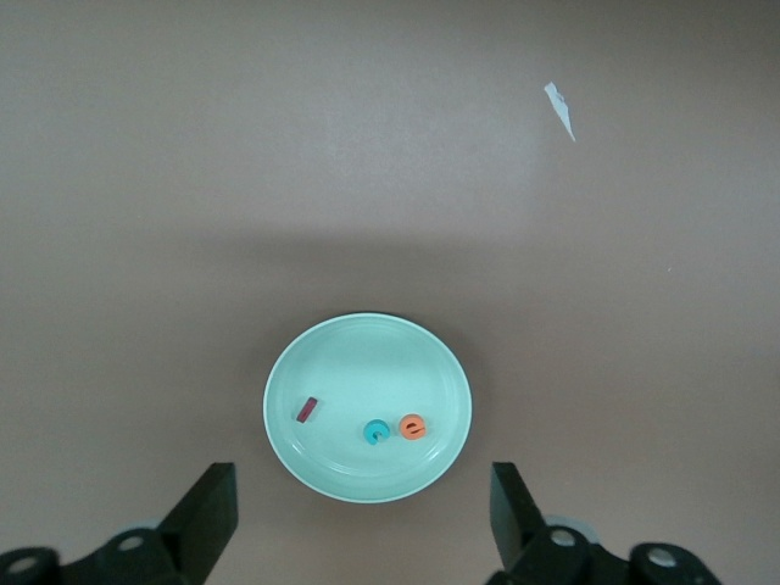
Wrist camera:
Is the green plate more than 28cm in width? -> no
